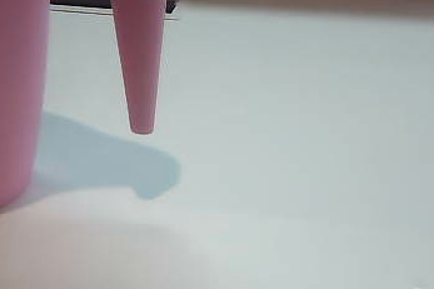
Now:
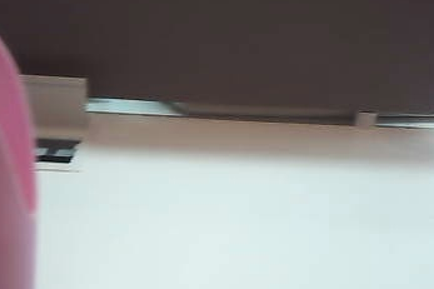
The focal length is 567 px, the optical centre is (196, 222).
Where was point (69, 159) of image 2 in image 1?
[171, 10]
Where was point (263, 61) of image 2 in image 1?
out of view
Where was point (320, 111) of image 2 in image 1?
out of view
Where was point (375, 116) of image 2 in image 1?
out of view
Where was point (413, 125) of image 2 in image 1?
out of view
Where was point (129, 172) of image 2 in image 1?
[224, 22]
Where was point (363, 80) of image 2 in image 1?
out of view
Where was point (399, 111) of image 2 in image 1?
out of view
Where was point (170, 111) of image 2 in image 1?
out of view
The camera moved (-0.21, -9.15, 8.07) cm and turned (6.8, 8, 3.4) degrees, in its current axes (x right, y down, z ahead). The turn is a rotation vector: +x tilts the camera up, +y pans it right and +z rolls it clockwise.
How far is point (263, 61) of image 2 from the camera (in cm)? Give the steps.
Same point in image 1: out of view, so can't triangulate
Depth by eye ~ 63.4 cm
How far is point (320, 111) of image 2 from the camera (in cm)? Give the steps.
Same point in image 1: out of view, so can't triangulate
Depth by eye ~ 68.0 cm
